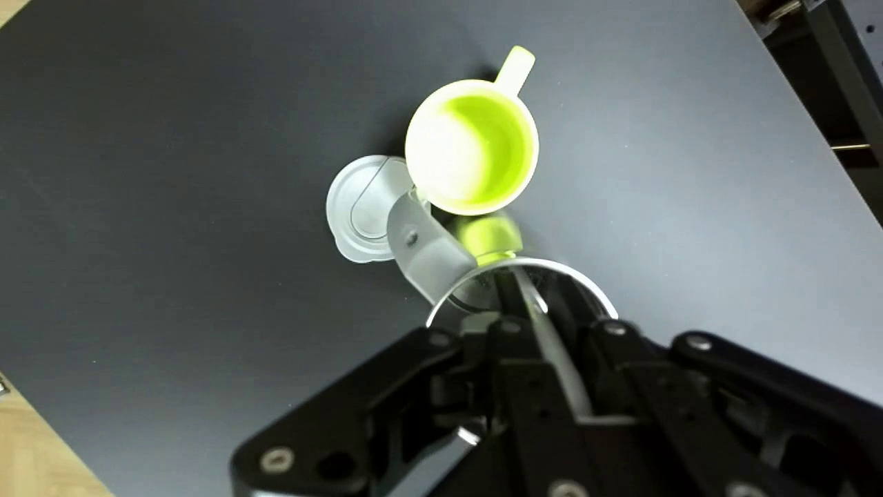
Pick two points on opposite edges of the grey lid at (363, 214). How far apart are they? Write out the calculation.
True span ≈ 9.1 cm
Opposite edges: (351, 261), (379, 154)
Span in pixels = √((379 - 351)² + (261 - 154)²) = 111 px
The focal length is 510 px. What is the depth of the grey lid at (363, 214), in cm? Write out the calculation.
Distance from the camera = focal length · true span / span in pixels = 510 · 9.1 / 111 = 41.8 cm
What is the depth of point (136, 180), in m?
0.427
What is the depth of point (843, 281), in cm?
42.7
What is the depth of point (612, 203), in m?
0.420
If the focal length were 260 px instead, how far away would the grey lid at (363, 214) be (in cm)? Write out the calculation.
Distance from the camera = focal length · true span / span in pixels = 260 · 9.1 / 111 = 21.3 cm
